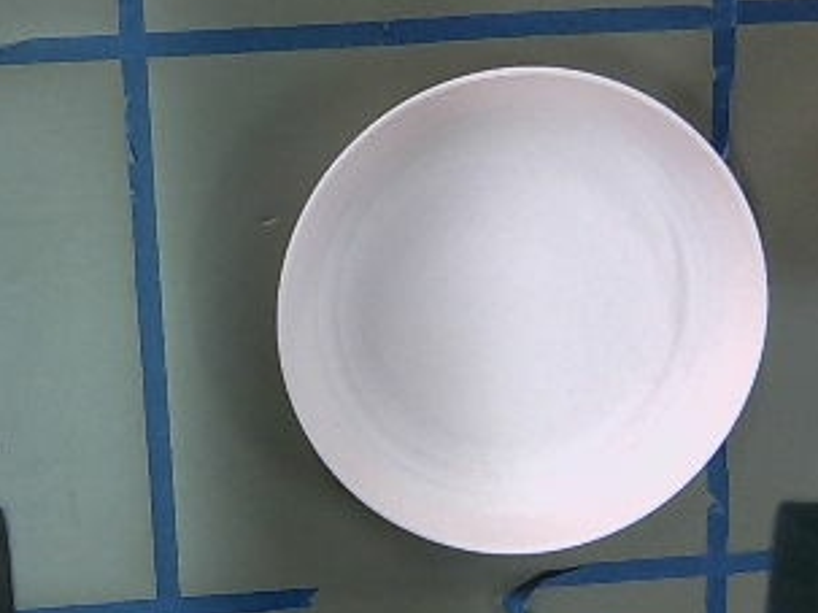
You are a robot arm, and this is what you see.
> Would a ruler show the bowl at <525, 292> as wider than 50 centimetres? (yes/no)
No.
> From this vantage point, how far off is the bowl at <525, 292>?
It's about 52.4 centimetres away.
